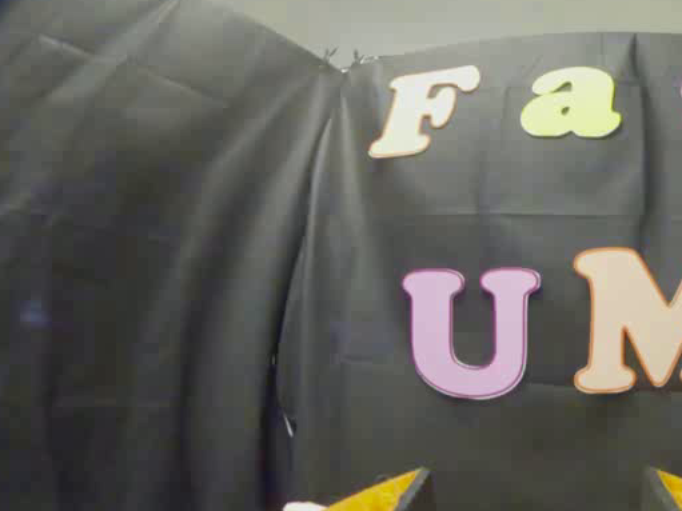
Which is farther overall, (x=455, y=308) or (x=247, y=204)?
(x=247, y=204)

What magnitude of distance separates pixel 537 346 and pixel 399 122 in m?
0.815

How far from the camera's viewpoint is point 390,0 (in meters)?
1.402

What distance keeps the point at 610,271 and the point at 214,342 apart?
92.7cm

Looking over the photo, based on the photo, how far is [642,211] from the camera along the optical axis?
2.424 feet

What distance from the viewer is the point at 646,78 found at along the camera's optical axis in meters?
0.833

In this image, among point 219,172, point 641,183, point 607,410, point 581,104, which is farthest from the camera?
point 219,172

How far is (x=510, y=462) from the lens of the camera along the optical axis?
0.753m

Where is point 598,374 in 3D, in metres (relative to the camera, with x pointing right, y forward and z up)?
(0.478, 0.698, -0.263)

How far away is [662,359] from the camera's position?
62.8 centimetres

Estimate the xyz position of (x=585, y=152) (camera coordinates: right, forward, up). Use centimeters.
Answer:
(52.6, 86.1, 28.6)

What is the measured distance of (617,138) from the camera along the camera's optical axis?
0.823m

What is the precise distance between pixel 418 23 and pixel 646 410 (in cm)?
164.0

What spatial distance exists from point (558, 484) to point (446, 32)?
1.646m

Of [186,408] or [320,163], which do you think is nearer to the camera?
[186,408]

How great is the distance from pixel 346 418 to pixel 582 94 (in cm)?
109.2

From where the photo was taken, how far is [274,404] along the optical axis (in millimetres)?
1084

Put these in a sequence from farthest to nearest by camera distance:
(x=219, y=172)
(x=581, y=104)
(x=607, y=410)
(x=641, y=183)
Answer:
(x=219, y=172), (x=581, y=104), (x=641, y=183), (x=607, y=410)

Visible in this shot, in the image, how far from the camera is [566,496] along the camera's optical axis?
0.659 metres

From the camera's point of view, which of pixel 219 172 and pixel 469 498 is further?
pixel 219 172

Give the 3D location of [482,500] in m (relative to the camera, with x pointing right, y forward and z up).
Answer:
(0.247, 0.763, -0.597)

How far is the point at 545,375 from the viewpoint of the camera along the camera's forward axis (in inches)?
30.09

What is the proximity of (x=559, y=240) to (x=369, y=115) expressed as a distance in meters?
0.756
